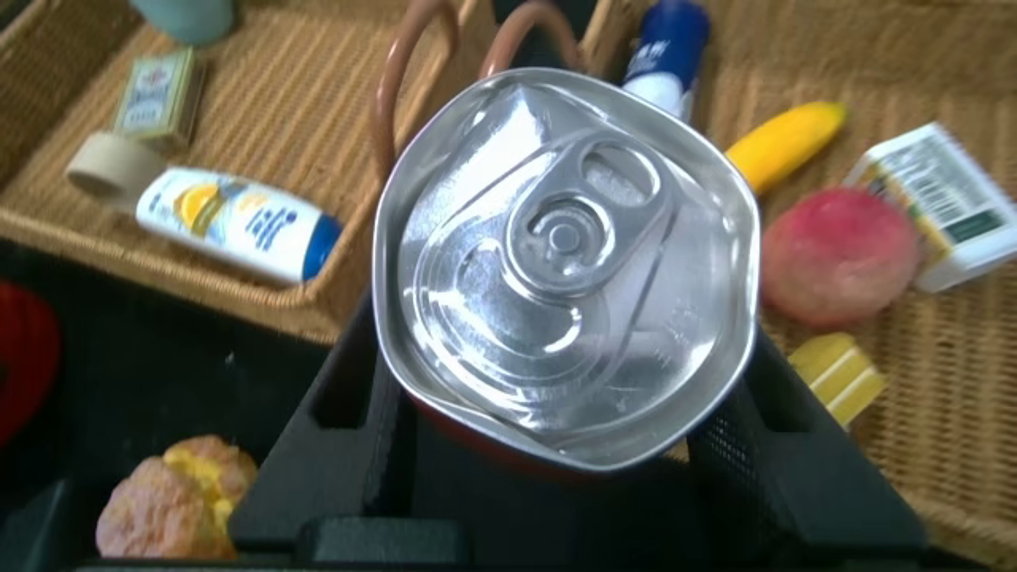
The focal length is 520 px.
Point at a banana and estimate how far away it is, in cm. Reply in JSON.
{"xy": [785, 143], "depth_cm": 30.8}
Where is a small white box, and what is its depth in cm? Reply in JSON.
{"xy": [933, 200], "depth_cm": 26.5}
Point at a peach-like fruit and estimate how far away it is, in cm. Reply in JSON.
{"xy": [839, 256], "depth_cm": 24.2}
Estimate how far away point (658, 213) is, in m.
0.091
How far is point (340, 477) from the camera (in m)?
0.080
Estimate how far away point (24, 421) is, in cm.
34.3
